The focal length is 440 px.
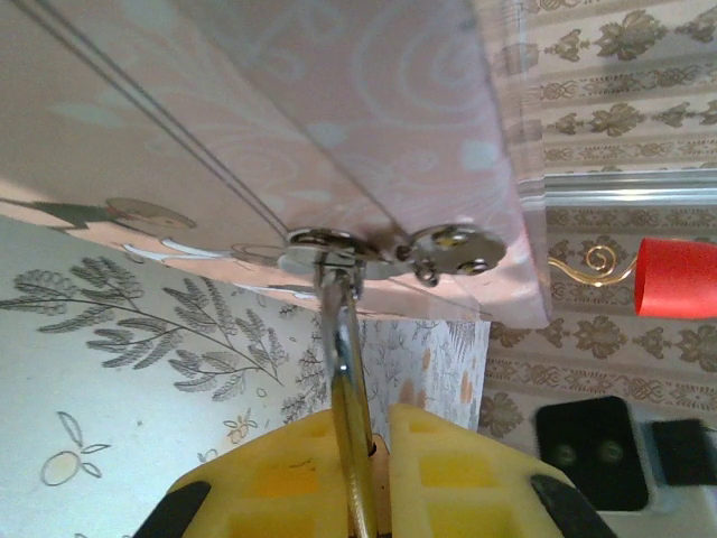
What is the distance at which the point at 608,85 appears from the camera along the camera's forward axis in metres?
0.571

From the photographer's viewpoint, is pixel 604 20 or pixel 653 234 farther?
pixel 653 234

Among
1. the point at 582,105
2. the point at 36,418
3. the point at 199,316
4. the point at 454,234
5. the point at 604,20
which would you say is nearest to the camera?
the point at 454,234

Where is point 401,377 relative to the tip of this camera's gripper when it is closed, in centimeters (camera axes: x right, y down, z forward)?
(2.7, 4.5, 22.8)

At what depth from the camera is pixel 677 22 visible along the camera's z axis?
0.478m

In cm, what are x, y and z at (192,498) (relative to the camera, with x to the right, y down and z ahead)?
(-2.4, 3.2, 6.0)

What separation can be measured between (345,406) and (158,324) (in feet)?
0.260

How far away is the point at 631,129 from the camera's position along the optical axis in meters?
0.633

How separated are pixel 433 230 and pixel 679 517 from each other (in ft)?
0.530

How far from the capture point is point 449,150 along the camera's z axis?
0.151ft

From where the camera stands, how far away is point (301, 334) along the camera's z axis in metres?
0.196

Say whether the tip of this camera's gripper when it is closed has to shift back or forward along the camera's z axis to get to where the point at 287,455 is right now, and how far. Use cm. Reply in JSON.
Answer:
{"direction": "back", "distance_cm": 2.3}

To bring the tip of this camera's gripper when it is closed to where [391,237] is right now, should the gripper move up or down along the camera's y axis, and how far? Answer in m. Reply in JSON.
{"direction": "up", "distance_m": 0.039}

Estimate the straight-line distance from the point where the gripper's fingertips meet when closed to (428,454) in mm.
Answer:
25

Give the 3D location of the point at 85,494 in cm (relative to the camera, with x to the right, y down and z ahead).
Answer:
(-7.0, 5.7, 10.9)

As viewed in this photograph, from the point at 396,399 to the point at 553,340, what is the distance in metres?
0.467

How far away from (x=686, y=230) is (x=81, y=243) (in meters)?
0.818

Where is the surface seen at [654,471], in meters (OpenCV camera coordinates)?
(0.106, 0.073, 0.157)

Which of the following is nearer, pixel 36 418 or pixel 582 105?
pixel 36 418

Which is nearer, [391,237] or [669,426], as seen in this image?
[391,237]

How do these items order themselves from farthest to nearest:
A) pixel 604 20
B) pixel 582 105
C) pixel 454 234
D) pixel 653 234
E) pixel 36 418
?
1. pixel 653 234
2. pixel 582 105
3. pixel 604 20
4. pixel 36 418
5. pixel 454 234

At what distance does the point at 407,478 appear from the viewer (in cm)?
6.3

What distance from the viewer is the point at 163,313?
12.8 cm

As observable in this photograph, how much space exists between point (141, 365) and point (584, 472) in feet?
0.548

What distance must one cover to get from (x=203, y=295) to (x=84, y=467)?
5.6 cm

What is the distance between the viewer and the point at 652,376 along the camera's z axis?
0.618 m

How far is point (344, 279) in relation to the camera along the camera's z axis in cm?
7.4
